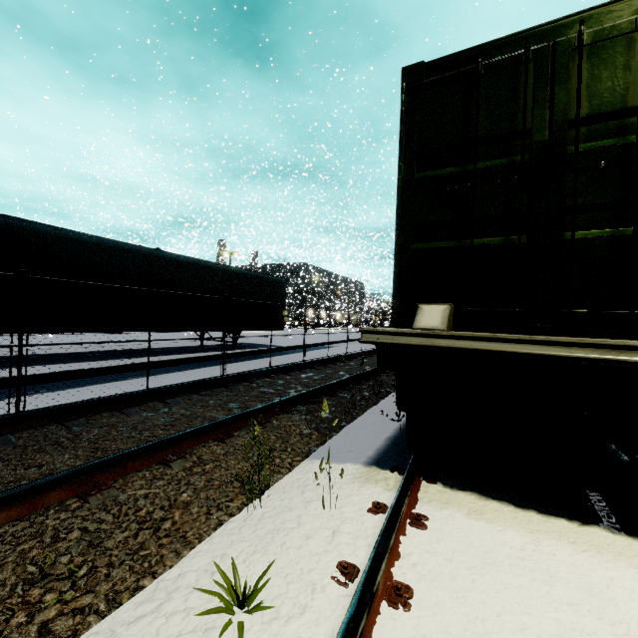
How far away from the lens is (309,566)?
73.8 inches

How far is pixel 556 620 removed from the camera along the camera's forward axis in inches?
63.7

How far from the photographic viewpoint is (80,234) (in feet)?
29.9

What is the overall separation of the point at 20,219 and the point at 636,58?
11.4 m

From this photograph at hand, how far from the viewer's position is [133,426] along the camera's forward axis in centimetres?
424

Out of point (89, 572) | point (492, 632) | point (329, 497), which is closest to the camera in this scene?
point (492, 632)

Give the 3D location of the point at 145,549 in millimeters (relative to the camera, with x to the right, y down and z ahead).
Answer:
(-1167, 1549, 2141)

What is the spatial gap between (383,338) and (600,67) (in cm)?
277

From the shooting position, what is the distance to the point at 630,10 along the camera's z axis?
2465 mm

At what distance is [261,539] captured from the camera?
7.20 ft

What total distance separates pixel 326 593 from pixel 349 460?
1.81 m

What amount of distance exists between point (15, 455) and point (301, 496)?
9.86ft

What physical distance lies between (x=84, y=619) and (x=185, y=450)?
1.79m

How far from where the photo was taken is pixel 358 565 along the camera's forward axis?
6.23 feet

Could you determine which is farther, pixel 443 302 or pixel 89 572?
pixel 443 302

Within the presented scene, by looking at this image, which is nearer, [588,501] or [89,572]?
[89,572]

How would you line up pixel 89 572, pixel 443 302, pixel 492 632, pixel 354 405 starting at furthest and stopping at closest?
pixel 354 405, pixel 443 302, pixel 89 572, pixel 492 632

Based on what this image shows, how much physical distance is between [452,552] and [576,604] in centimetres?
63

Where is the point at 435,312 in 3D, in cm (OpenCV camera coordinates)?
(104, -6, 285)

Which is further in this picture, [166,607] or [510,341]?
[510,341]

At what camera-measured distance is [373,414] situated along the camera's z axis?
212 inches

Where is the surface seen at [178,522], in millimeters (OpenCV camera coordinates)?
(-1063, 1548, 2422)

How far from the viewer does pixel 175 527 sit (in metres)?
2.37
